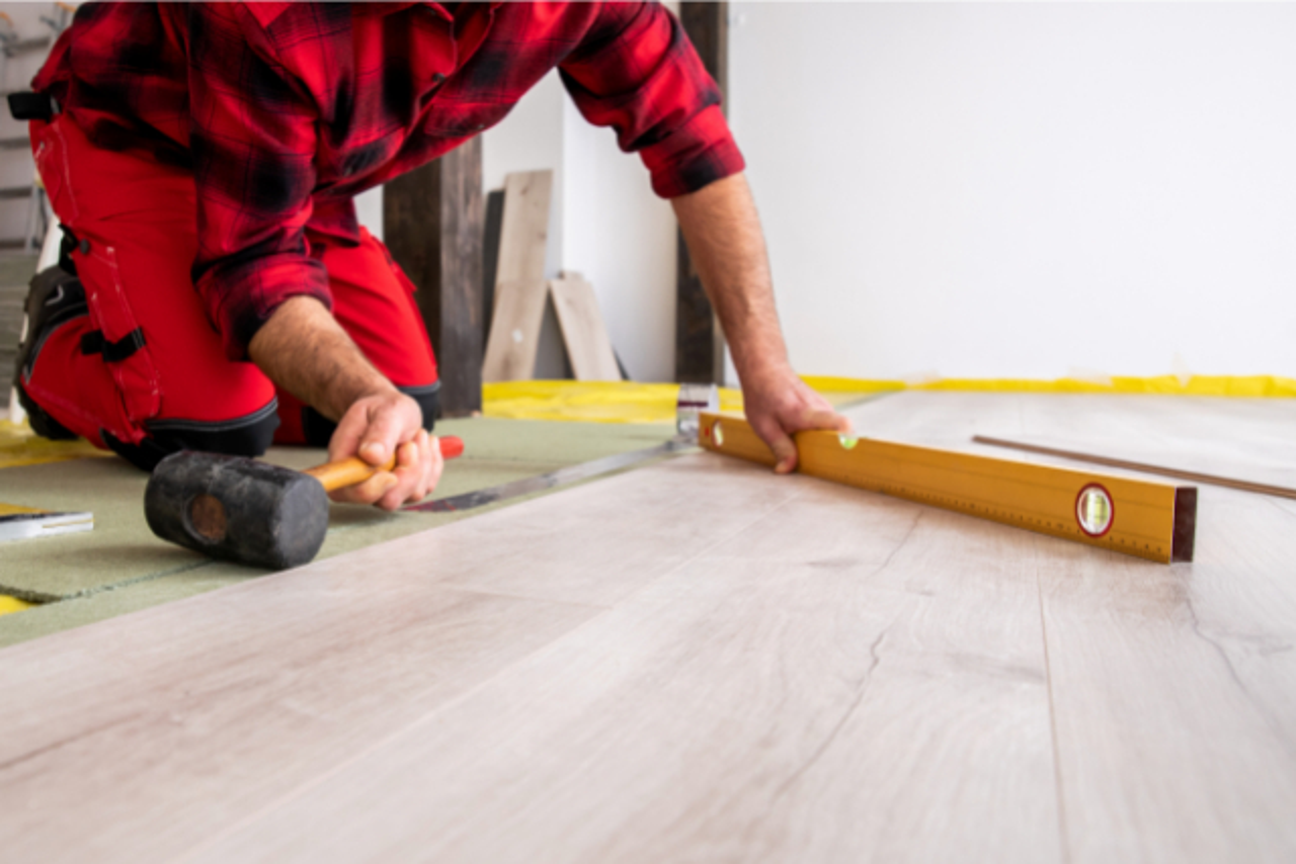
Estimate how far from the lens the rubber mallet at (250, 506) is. 94.2 centimeters
